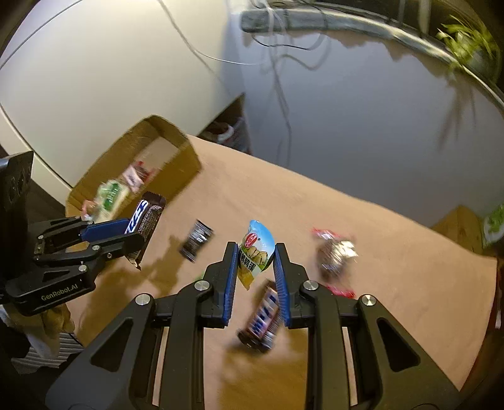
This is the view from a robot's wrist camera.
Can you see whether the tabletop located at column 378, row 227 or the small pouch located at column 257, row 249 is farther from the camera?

That's the tabletop.

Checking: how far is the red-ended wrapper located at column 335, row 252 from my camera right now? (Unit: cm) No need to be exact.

The red-ended wrapper located at column 335, row 252 sits about 19 centimeters away.

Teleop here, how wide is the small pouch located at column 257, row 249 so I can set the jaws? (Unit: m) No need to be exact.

Around 0.02 meters, I'd say.

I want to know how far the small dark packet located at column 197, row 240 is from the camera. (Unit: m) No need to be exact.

The depth is 0.24 meters.

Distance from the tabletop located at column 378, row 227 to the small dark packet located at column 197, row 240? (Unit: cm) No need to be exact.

approx 24 centimeters

